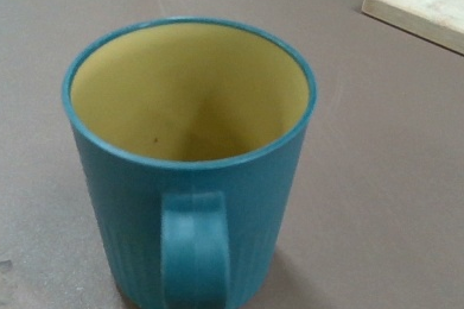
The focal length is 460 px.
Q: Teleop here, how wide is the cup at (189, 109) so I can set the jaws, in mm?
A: Around 72 mm across.
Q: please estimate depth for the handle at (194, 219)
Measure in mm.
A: Roughly 123 mm.
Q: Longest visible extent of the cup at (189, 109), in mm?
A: Roughly 114 mm.
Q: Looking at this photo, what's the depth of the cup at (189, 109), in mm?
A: 203 mm or so.
